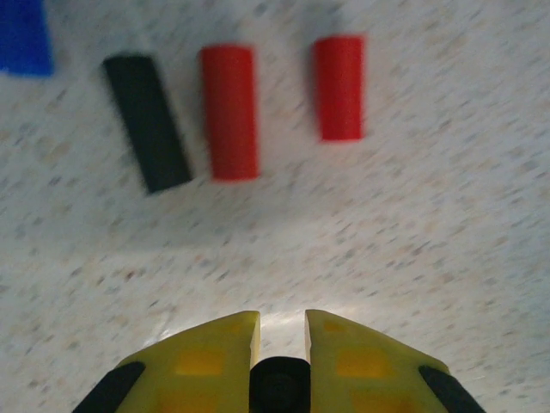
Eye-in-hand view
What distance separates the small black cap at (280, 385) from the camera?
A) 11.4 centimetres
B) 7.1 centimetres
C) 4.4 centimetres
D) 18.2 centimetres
B)
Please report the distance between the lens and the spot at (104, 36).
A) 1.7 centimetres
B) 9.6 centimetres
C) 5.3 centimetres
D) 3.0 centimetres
B)
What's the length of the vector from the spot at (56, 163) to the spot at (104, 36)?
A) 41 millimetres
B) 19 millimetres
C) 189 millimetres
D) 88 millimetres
A)
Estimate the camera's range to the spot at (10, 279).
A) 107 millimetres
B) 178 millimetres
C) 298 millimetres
A)
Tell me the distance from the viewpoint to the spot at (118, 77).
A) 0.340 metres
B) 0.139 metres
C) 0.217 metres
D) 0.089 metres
D)
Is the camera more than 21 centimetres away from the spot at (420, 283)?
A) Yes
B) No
B)
